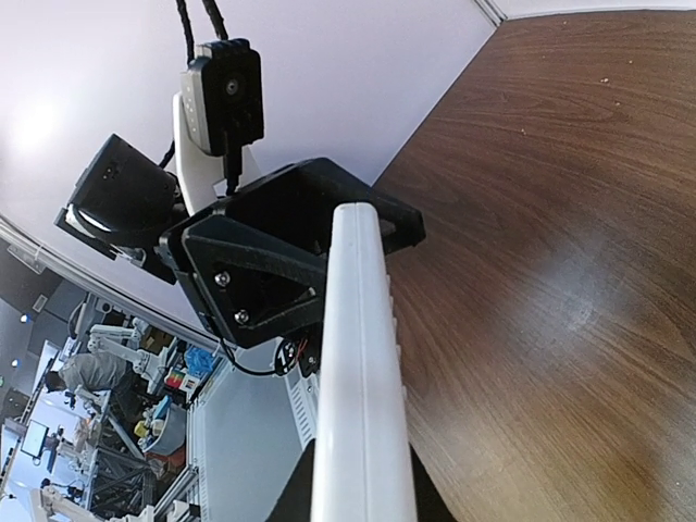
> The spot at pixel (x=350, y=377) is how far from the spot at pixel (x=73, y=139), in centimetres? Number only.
77.1
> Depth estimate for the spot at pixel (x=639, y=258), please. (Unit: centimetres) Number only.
25.8
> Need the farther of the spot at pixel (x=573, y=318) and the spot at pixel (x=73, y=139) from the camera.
spot at pixel (x=73, y=139)
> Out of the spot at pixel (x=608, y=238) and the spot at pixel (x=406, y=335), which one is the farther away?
spot at pixel (x=406, y=335)
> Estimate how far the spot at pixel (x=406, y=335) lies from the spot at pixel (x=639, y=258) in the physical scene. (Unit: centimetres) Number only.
28.5
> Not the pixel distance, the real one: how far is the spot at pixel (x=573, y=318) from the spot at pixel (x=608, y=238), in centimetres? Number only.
8.5
